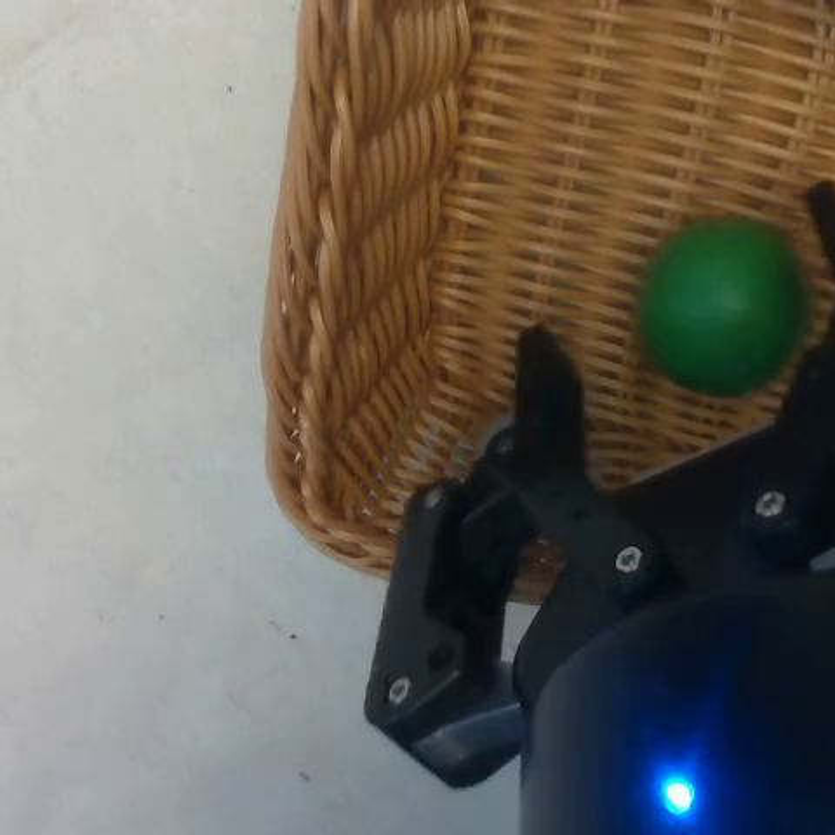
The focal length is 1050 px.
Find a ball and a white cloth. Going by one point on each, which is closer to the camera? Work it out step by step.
Ball: at (722, 303), depth ≈ 25.7 cm
White cloth: at (122, 348), depth ≈ 31.3 cm
Depths: 25.7 < 31.3
Closer: ball
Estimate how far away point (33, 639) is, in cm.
36.6
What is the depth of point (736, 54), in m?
0.267
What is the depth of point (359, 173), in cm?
23.9
